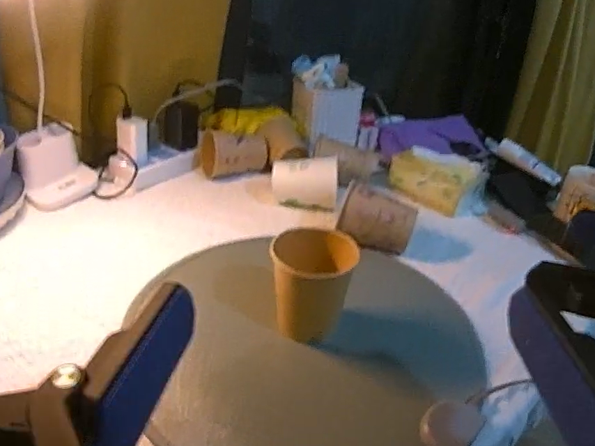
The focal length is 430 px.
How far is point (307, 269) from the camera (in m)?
0.353
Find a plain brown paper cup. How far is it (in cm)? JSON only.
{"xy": [224, 154], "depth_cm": 56.7}
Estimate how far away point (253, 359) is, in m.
0.308
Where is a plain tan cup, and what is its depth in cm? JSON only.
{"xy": [313, 260], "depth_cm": 35.5}
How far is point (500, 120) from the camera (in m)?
1.267
